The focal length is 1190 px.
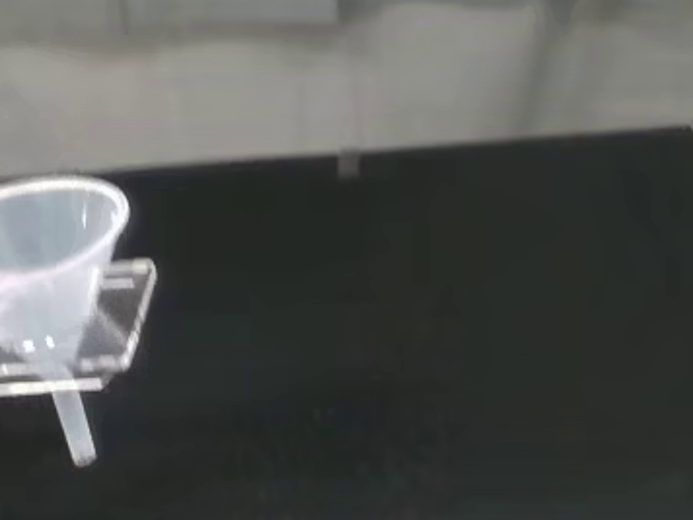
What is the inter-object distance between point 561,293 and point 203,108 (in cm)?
56.6

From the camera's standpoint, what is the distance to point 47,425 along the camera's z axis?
28.89 inches

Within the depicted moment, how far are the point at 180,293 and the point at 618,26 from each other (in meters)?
0.668

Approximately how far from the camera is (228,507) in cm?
65.6

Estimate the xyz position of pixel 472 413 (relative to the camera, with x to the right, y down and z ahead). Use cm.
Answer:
(7.5, 9.2, 70.8)

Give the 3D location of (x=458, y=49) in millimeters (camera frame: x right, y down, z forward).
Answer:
(119, -225, 1269)

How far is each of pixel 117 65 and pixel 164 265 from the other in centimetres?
40.5

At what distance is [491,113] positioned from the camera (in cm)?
133.0

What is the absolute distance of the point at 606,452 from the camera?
66.8cm

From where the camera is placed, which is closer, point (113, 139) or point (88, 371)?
point (88, 371)

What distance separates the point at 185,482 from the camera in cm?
67.7

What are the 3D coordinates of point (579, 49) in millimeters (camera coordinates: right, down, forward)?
(255, -231, 1305)

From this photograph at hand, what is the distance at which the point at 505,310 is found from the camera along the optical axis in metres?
0.797

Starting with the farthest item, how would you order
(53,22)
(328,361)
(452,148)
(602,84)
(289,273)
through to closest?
1. (602,84)
2. (53,22)
3. (452,148)
4. (289,273)
5. (328,361)

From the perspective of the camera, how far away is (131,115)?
1.255m

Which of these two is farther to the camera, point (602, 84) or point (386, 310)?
point (602, 84)

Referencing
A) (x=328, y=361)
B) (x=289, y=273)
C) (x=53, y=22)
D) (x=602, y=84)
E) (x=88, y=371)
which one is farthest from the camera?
(x=602, y=84)

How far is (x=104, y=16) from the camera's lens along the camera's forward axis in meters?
1.193

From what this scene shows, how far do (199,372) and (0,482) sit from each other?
0.140 meters

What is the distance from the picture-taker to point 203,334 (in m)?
0.805

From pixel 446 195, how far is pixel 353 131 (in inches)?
14.93

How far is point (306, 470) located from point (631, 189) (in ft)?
1.282
